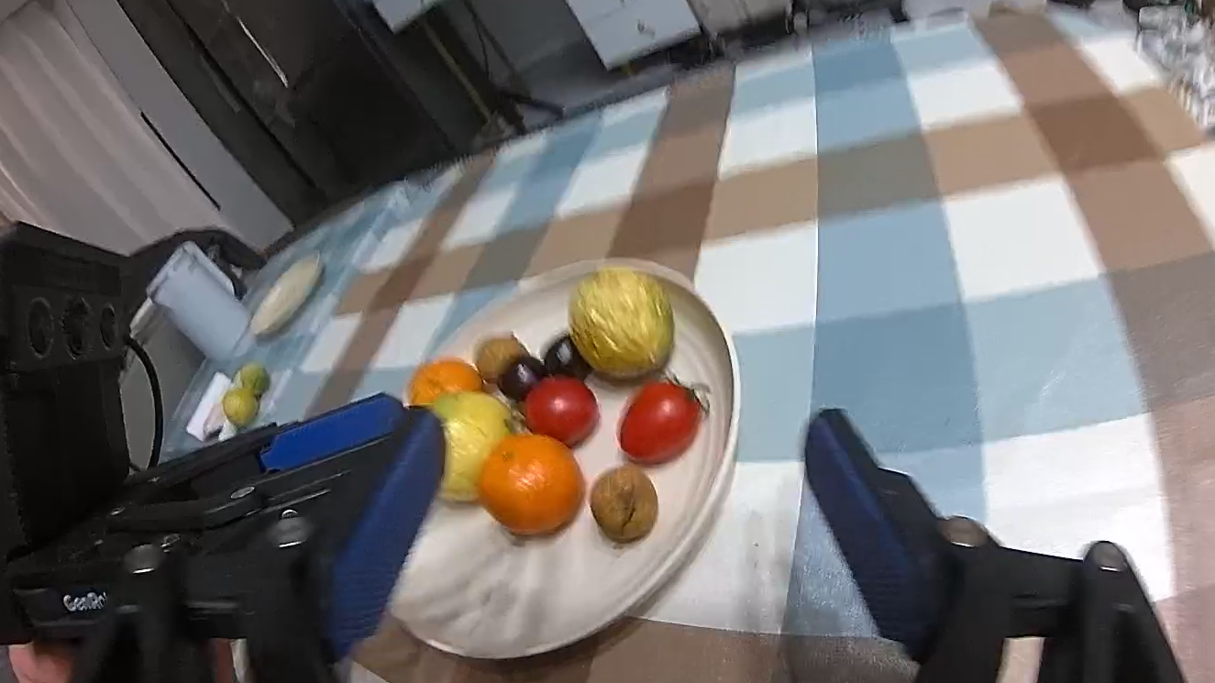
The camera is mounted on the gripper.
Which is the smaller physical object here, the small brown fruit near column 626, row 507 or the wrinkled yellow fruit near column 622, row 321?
The small brown fruit

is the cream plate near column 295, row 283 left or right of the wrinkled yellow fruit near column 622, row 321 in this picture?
Left

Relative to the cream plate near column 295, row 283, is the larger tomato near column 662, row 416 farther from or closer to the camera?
Closer

